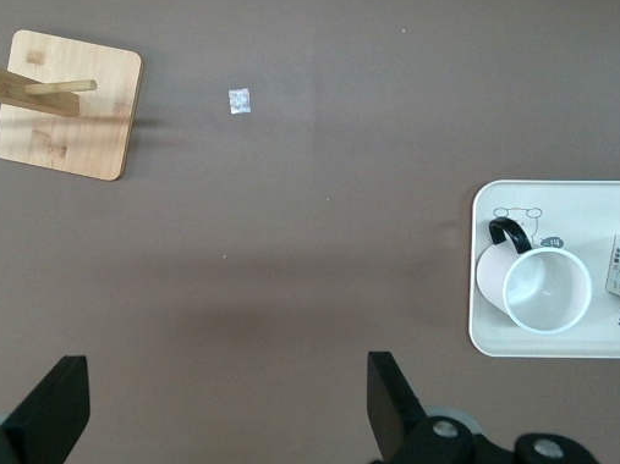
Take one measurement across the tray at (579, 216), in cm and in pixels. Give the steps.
Actual size ≈ 21.9 cm
Edge pixels: (557, 357), (560, 181)
Size in the image = √((560 − 557)² + (357 − 181)²) = 176 px
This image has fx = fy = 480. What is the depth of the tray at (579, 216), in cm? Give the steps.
Depth = focal length × actual size ÷ size in the image = 480 × 21.9 ÷ 176 = 59.7 cm
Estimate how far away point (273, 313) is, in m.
0.592
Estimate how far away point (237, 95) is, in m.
0.581
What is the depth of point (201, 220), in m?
0.589
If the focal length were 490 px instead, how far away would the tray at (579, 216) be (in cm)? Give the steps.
Depth = focal length × actual size ÷ size in the image = 490 × 21.9 ÷ 176 = 61.0 cm
